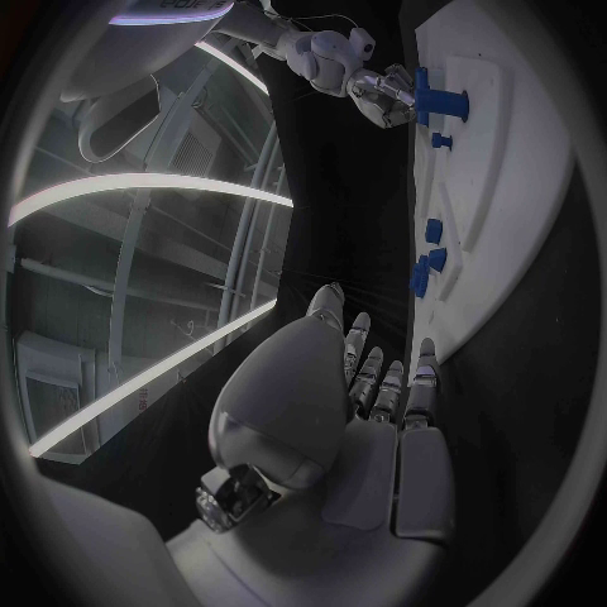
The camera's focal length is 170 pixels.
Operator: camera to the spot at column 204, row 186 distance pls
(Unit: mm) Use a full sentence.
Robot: The estimated depth of the spot at column 204, row 186 from the camera is 1213 mm.
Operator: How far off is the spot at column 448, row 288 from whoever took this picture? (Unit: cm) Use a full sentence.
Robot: The distance from the camera to the spot at column 448, row 288 is 12.0 cm.
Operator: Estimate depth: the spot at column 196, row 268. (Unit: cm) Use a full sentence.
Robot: The range from the camera to the spot at column 196, row 268 is 183.3 cm.
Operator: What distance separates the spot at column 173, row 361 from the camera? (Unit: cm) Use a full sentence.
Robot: From where the picture was taken, the spot at column 173, row 361 is about 126.5 cm away.
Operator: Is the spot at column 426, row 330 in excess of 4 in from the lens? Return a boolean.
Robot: True
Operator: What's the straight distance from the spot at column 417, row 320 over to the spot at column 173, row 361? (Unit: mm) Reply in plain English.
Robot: Straight-line distance, the spot at column 417, row 320 to the spot at column 173, row 361: 1767 mm.
